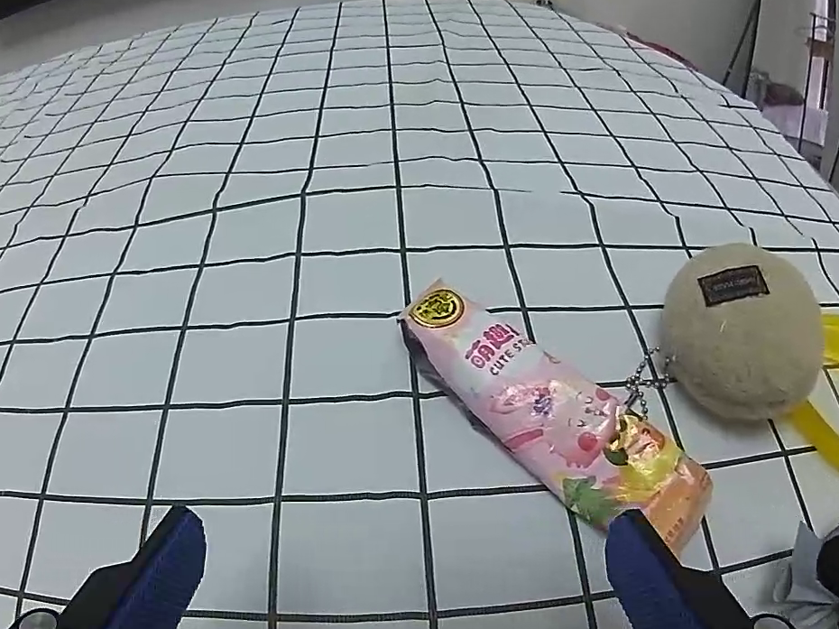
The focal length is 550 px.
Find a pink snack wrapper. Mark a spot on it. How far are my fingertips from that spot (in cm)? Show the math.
Where the fingertips would meet: at (406, 507), depth ≈ 13.1 cm
Pink snack wrapper: at (551, 419), depth ≈ 16.7 cm
Ahead = object depth − fingertip depth = 16.7 − 13.1 = 3.6 cm
Right of the fingertips ≈ 4.5 cm
Down from the fingertips ≈ -1.8 cm
Distance = √(ahead² + right² + down²) = √(3.6² + 4.5² + (-1.8)²) = 6.0 cm
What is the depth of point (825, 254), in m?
0.25
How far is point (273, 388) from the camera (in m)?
0.20
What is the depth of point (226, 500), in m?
0.17
